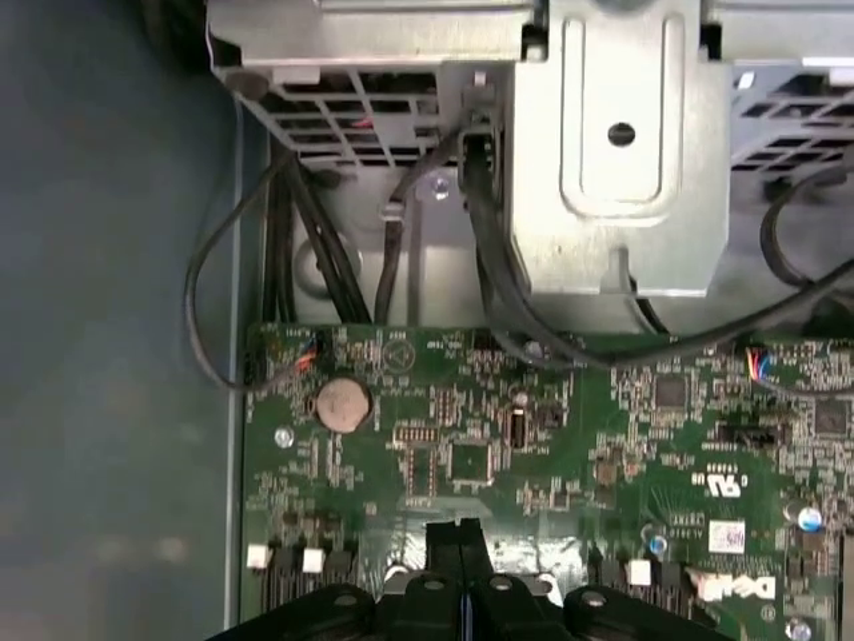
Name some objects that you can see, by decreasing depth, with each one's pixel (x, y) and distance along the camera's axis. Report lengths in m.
black cable: [268, 286], 0.220 m
black cable: [282, 204], 0.220 m
black cable: [392, 247], 0.218 m
black cable: [304, 202], 0.211 m
black cable: [306, 199], 0.210 m
black cable: [647, 311], 0.200 m
green circuit board: [695, 489], 0.196 m
black cable: [798, 393], 0.193 m
black cable: [775, 259], 0.181 m
black cable: [446, 148], 0.176 m
silver metal bracket: [487, 131], 0.139 m
black cable: [491, 243], 0.131 m
silver metal bracket: [619, 143], 0.119 m

